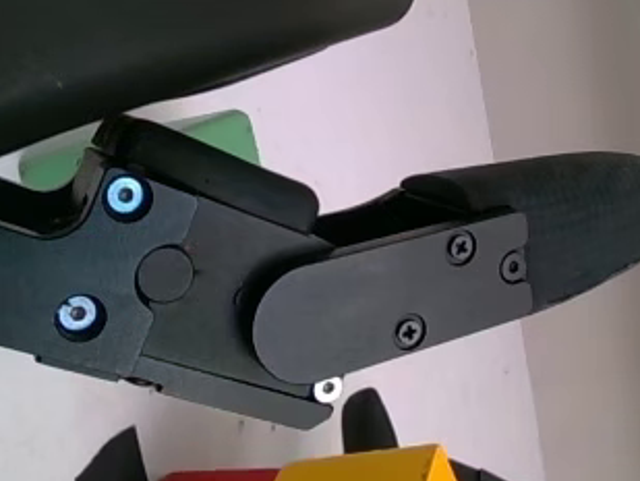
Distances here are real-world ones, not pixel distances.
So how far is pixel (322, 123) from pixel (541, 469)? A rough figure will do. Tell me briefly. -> Estimated: 51 centimeters.
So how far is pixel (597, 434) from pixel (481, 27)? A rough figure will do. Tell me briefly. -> Estimated: 39 centimeters.
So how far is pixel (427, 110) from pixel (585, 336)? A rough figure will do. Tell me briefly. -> Estimated: 30 centimeters.
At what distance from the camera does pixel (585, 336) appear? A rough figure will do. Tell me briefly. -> Maybe 73 centimeters.
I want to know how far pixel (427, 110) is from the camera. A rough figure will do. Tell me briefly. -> Somewhere near 55 centimeters.
